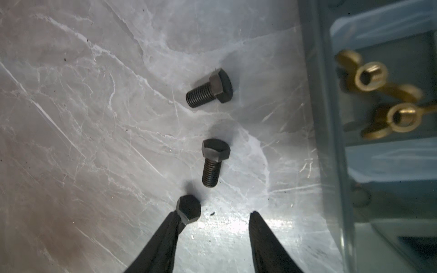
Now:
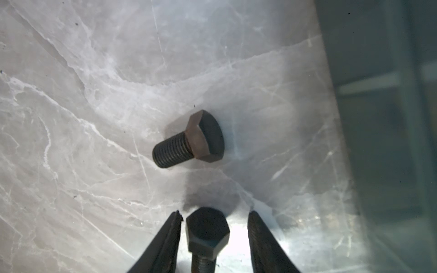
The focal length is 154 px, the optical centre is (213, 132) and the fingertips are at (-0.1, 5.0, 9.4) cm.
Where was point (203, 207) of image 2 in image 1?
[214, 138]
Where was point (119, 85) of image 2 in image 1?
[166, 53]
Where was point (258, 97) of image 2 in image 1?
[258, 64]
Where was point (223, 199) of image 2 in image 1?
[228, 134]
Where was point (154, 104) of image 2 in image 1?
[189, 67]
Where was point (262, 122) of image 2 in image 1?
[259, 81]
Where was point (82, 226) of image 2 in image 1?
[129, 151]
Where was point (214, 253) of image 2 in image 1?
[218, 157]
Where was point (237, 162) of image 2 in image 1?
[240, 109]
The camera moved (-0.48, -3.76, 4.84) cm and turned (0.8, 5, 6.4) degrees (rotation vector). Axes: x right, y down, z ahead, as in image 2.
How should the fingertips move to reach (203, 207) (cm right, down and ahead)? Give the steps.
Match in image 1: (214, 138)
Lens distortion: small
With the camera's turn undone = (214, 138) rotated by (-0.8, -5, -6.4) degrees = (201, 141)
Parallax in y = 141 − 207 = -66 px
Pixels from centre = 141 − 132 = 9 px
Depth = (focal length × move down − pixels from centre × move ahead) ÷ parallax = (154 × (-3.76) − 9 × 4.84) ÷ (-66) = (-579.04 − 43.56) ÷ (-66) = -622.6 ÷ (-66) = 9.4 cm
Right of the camera ≈ -0.6 cm
Down from the camera ≈ 4.3 cm
Offset = (right, down, depth) − fingertips = (-0.6, 4.3, 9.4) − (-0.1, 5.0, 9.4) = (-0.5, -0.7, 0.0) cm
Between the fingers? yes
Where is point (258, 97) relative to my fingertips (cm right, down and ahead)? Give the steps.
Match in image 1: (258, 64)
Lens distortion: small, but non-square pixels can throw off triangulation
Depth by eye ≈ 8.7 cm
Right of the camera = (x − centre x) × depth ÷ focal length = (258 − 213) × 8.7 ÷ 154 = 2.5 cm
Down from the camera = (y − centre y) × depth ÷ focal length = (97 − 132) × 8.7 ÷ 154 = -2.0 cm
Offset = (right, down, depth) − fingertips = (2.5, -2.0, 8.7) − (-0.1, 5.0, 9.4) = (2.6, -7.0, -0.7) cm
Between the fingers? no
